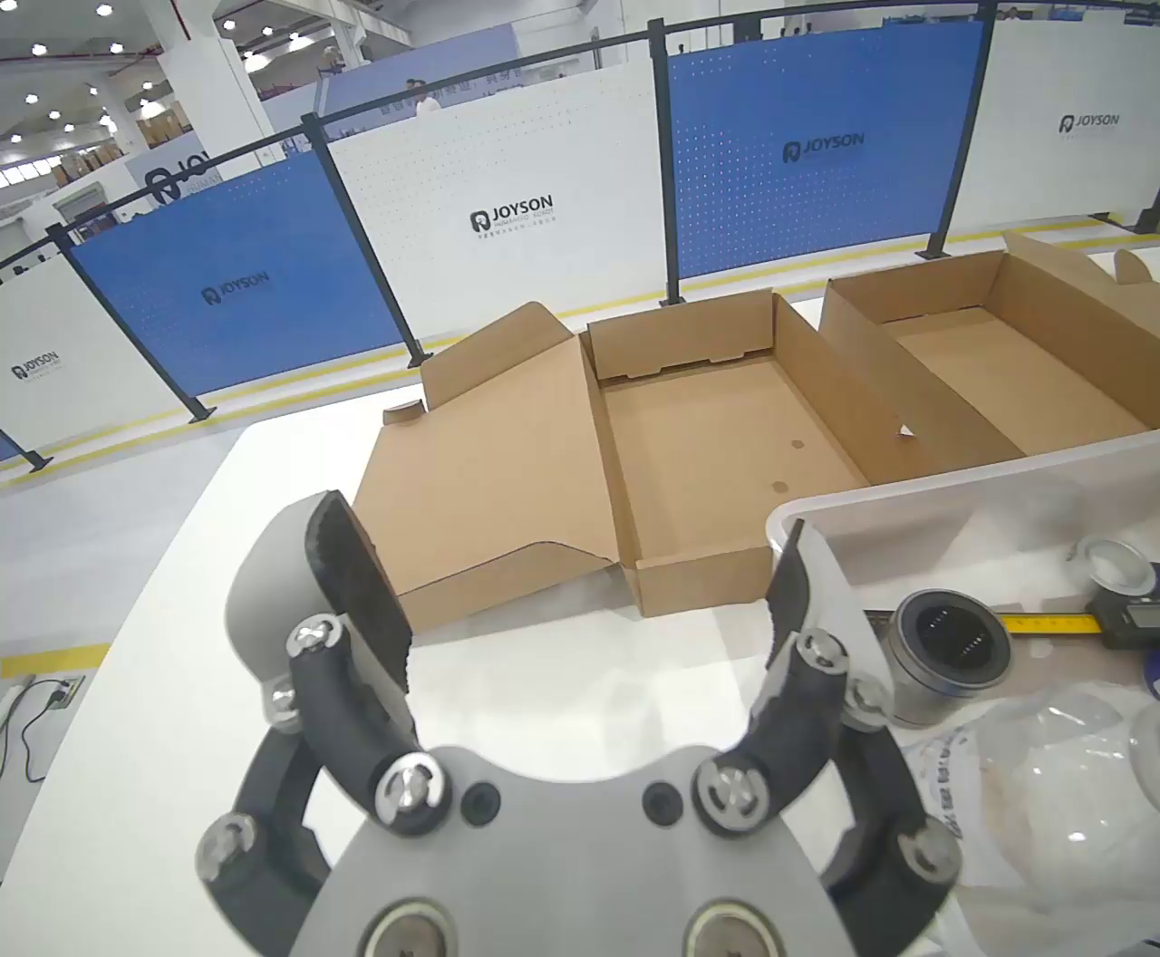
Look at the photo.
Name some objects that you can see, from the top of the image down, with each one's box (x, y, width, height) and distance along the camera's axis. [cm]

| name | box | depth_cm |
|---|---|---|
| black barrier post | [647, 18, 38, 288] | 163.3 |
| blue barrier panel | [670, 22, 312, 256] | 193.9 |
| white barrier panel | [331, 62, 333, 275] | 204.4 |
| black barrier post | [302, 112, 129, 256] | 180.9 |
| blue barrier panel | [75, 153, 326, 242] | 219.8 |
| open cardboard box | [354, 290, 665, 340] | 42.4 |
| metal can | [882, 590, 129, 137] | 20.8 |

